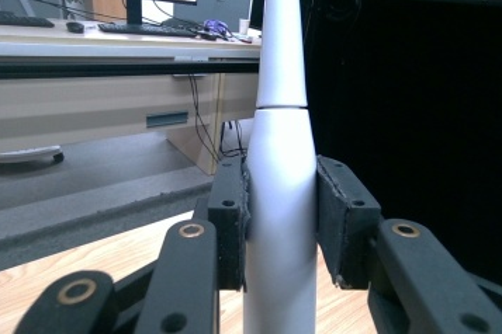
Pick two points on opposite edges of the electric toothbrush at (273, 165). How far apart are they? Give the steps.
Physical span ≈ 2.2 cm
Edge pixels: (248, 165), (315, 165)
Span in the image = 315 − 248 = 67 px
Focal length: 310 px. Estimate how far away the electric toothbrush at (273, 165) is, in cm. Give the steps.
Distance from the camera = focal length × physical span ÷ span in the image = 310 × 2.2 ÷ 67 = 10.2 cm
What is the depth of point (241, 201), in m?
0.079
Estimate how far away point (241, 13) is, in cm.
191.5
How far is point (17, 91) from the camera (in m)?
1.098
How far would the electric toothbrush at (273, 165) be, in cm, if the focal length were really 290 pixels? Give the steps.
Distance from the camera = focal length × physical span ÷ span in the image = 290 × 2.2 ÷ 67 = 9.5 cm
